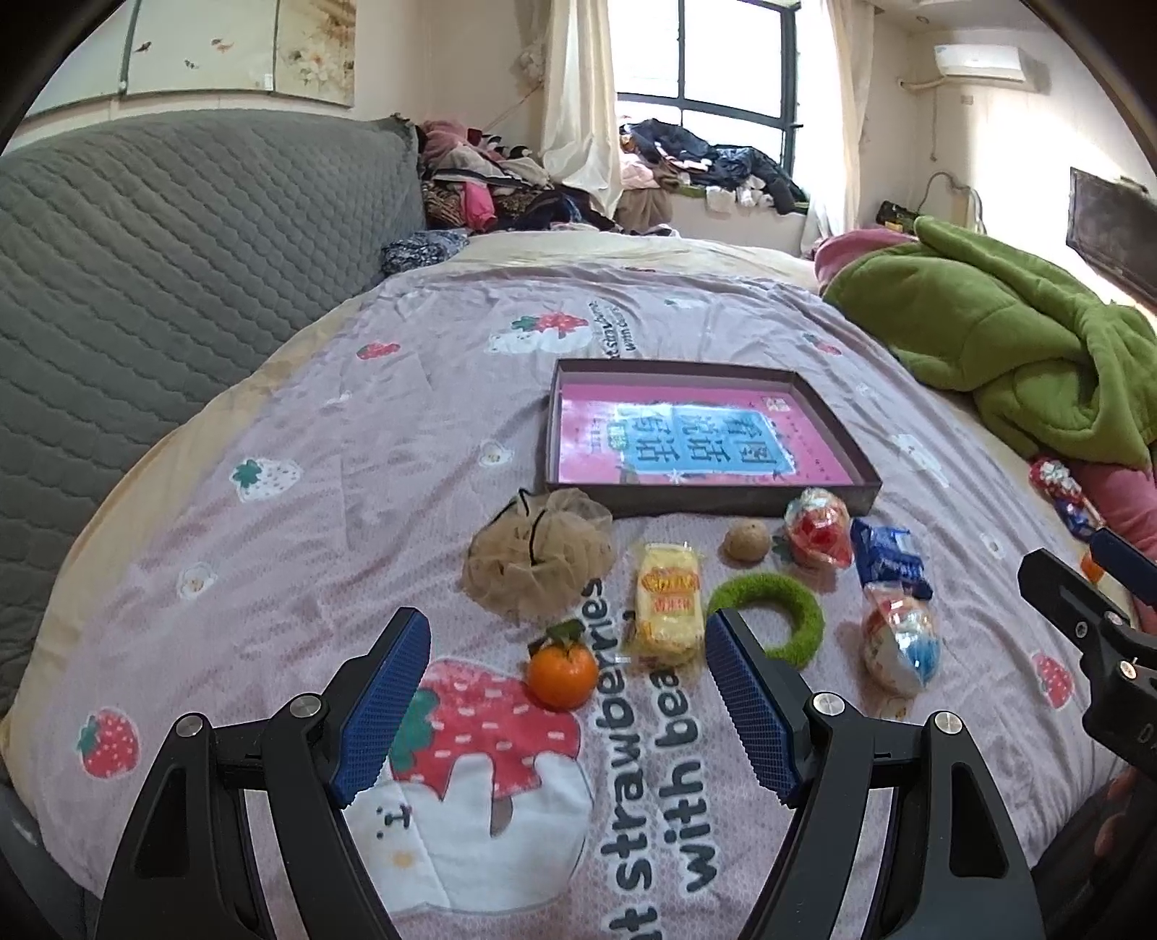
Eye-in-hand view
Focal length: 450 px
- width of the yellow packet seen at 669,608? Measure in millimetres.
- 39 millimetres
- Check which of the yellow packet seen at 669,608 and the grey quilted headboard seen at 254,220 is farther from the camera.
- The grey quilted headboard
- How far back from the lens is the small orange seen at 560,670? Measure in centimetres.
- 22.1 centimetres
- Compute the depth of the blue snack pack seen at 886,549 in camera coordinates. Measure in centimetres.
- 27.7 centimetres
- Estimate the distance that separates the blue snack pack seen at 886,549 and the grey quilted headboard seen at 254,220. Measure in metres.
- 1.077 metres
